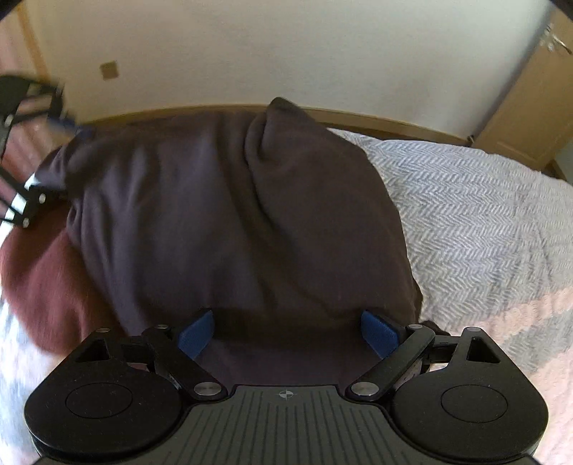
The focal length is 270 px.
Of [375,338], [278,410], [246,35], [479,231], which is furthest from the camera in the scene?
[246,35]

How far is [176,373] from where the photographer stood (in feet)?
0.208

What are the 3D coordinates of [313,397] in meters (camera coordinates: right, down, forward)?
(0.005, 0.034, 0.055)

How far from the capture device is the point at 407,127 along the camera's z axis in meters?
0.946

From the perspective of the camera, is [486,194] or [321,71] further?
[321,71]

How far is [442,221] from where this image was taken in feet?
0.703

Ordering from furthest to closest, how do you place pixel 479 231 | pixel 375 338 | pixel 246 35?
pixel 246 35 → pixel 479 231 → pixel 375 338

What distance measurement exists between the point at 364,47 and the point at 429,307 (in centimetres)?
85.5

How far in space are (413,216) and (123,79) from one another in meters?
1.003

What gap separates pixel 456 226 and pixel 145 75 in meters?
0.984

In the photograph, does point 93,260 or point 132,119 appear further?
point 132,119

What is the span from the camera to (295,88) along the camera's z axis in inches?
31.85

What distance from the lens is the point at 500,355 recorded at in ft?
0.200

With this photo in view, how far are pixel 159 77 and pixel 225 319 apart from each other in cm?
93.0

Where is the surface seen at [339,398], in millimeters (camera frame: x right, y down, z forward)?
(11, 35, 55)

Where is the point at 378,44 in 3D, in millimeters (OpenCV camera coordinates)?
(287, -666, 644)

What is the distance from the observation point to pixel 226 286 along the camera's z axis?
153mm

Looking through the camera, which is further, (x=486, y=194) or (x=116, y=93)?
(x=116, y=93)

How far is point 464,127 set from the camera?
0.902m

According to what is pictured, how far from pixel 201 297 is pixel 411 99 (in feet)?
3.403

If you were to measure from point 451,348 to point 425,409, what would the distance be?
0.041m

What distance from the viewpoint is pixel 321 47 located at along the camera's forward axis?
2.194ft

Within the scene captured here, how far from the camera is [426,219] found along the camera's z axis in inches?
8.45
